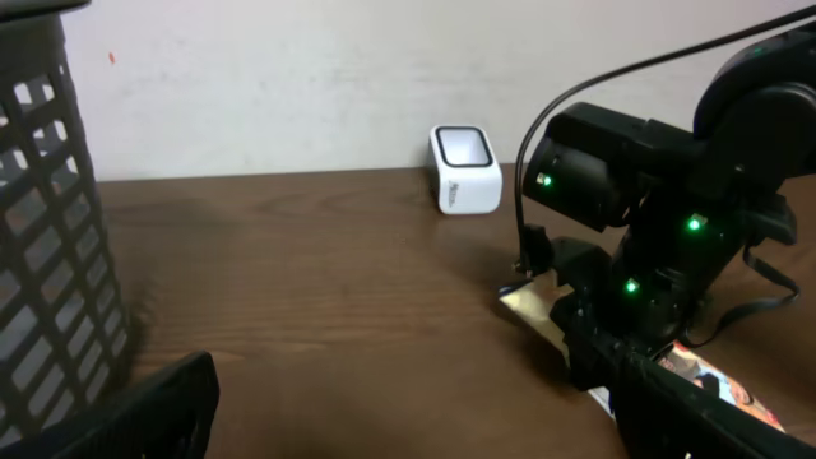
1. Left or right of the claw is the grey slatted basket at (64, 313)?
left
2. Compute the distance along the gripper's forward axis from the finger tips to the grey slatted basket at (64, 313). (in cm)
about 12.3 centimeters
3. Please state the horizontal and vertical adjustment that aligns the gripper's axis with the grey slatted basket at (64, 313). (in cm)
20.4 centimeters to the left; 7.7 centimeters down
